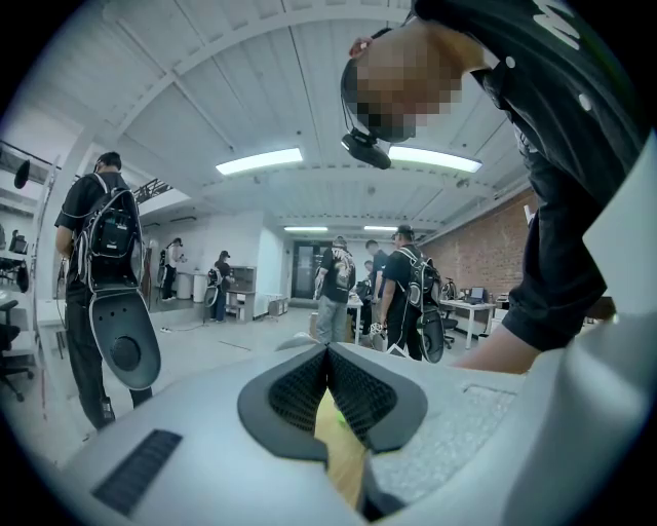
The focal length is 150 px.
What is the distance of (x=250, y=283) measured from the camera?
3526mm

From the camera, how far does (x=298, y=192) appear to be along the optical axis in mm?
3146

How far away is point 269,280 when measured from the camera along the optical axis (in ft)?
14.026

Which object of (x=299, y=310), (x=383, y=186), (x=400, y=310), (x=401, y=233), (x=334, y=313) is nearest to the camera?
(x=400, y=310)

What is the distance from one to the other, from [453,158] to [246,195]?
12.662ft

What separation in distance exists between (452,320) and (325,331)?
8.115 feet

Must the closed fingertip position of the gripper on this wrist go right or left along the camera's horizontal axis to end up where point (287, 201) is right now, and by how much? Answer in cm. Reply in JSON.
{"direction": "left", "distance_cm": 95.8}

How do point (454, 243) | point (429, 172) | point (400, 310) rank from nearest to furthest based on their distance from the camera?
point (400, 310) < point (429, 172) < point (454, 243)

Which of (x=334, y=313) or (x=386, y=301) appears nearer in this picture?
(x=386, y=301)

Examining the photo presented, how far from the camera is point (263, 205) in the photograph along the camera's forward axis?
12.355ft

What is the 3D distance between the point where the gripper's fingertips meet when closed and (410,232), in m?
1.548

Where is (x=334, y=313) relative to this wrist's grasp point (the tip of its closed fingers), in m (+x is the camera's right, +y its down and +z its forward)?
(0.077, 0.543, 1.724)

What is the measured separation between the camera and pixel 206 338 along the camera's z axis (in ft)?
6.763

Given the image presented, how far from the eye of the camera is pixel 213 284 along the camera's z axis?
2.782 m

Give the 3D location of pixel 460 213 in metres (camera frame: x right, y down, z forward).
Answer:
(3.364, -1.306, 3.109)

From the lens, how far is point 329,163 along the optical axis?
2211 mm

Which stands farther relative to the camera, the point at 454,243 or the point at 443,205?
the point at 454,243

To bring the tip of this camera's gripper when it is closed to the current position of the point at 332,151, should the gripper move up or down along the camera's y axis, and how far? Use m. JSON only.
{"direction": "up", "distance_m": 1.681}

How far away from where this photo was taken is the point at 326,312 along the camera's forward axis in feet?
5.887

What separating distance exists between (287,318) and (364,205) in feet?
11.606

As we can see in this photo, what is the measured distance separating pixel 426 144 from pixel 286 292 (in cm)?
549.3

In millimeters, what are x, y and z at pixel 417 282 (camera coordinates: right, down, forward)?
(743, 142, 1173)

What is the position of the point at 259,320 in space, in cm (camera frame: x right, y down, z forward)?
(-171.9, 140.0, 363.0)

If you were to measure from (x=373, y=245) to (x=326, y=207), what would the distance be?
1.947m

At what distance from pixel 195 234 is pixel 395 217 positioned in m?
5.893

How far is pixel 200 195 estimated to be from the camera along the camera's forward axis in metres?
2.644

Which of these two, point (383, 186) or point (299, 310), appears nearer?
point (383, 186)
